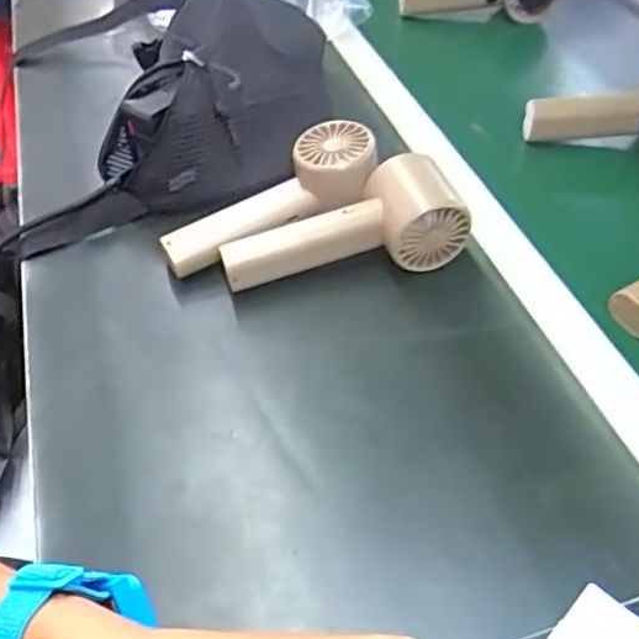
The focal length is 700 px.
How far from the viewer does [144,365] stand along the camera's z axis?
0.438 m

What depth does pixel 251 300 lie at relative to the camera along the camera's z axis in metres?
0.474

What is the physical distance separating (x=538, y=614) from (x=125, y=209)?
0.389 meters

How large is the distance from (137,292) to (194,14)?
0.932 feet

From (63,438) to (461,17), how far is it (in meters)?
0.620

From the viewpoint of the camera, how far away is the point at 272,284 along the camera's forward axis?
478 millimetres

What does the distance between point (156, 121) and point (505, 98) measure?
43.3 cm

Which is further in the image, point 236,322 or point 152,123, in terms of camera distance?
point 152,123

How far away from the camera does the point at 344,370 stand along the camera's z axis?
0.417m

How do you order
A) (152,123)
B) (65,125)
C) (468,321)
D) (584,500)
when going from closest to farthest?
1. (584,500)
2. (468,321)
3. (152,123)
4. (65,125)

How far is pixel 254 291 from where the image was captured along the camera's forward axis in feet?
1.562

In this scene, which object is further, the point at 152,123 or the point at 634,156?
the point at 634,156

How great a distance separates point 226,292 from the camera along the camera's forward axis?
0.473m

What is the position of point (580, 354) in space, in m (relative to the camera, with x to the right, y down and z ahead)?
(0.160, 0.022, 0.438)

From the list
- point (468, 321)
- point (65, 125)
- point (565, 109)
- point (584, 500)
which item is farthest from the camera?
point (65, 125)

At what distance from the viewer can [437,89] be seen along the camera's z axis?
79.6cm

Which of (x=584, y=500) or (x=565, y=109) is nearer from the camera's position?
(x=584, y=500)

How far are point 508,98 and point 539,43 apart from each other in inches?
2.36

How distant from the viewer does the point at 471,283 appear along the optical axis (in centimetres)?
46.9

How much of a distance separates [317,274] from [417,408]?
0.432 feet

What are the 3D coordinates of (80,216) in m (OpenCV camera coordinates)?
(-0.176, -0.075, 0.521)

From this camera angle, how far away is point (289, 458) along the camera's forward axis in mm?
379

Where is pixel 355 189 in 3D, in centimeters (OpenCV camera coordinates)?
(2.4, -8.7, 48.2)
